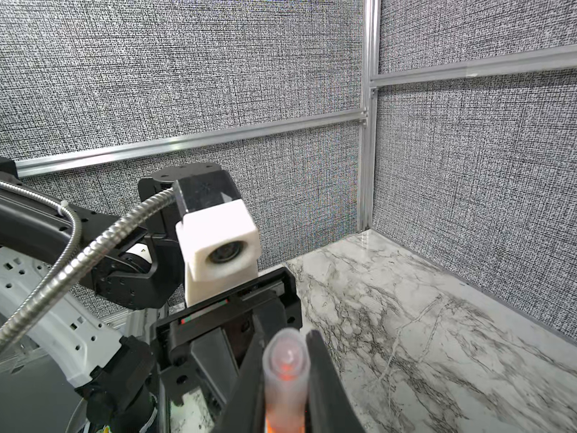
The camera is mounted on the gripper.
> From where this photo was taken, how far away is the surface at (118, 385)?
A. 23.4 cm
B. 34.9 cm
B.
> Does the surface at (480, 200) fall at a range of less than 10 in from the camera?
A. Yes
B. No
B.
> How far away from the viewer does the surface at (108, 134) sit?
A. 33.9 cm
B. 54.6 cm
B.
